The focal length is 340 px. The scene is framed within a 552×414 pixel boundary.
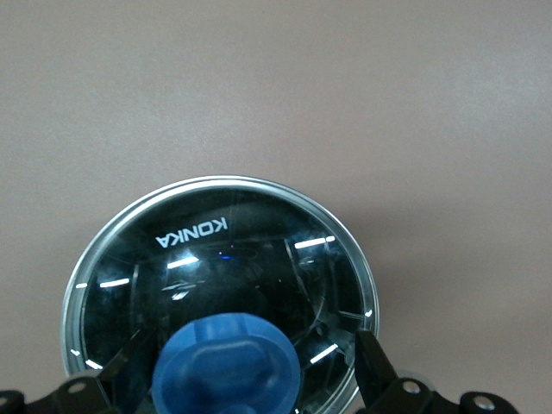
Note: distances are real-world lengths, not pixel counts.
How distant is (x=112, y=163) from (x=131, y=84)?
0.198ft

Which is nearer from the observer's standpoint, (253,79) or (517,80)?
(253,79)

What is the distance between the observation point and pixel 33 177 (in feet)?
0.803

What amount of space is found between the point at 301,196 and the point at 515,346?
0.281 m

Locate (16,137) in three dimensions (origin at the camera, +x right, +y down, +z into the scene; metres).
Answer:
(-0.190, -0.053, 0.241)

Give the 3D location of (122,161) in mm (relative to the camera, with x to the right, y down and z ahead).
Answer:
(-118, -37, 252)

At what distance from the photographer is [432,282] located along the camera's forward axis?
295 mm

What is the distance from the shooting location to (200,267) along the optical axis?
0.573 feet

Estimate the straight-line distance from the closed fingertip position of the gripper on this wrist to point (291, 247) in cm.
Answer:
5.0

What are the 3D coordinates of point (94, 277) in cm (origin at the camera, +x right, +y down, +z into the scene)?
(-9.7, 3.5, 17.4)

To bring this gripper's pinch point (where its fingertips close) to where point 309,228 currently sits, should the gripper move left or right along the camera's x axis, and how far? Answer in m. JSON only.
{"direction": "right", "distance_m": 0.027}

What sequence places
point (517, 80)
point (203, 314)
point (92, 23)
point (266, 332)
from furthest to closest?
1. point (517, 80)
2. point (92, 23)
3. point (203, 314)
4. point (266, 332)

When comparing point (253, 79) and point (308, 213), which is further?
point (253, 79)

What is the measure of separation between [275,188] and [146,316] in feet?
0.314

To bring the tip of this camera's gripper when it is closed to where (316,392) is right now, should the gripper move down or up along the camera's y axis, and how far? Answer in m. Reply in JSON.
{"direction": "down", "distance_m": 0.039}

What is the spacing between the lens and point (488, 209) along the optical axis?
29.6 cm

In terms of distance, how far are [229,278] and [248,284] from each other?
0.034 ft

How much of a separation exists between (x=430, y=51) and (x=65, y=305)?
0.319 meters

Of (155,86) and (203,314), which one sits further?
(155,86)

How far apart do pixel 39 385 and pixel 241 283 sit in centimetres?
21.0

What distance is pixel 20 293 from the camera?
250 mm

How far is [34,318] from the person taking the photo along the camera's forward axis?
253 mm

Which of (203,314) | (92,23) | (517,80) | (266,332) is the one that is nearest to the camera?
(266,332)

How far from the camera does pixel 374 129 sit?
0.907ft

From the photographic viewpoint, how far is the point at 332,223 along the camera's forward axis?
0.186 meters

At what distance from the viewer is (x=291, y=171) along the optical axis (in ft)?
0.887

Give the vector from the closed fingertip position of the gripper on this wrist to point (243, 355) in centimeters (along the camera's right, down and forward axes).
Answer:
(-0.4, -0.4, -3.1)
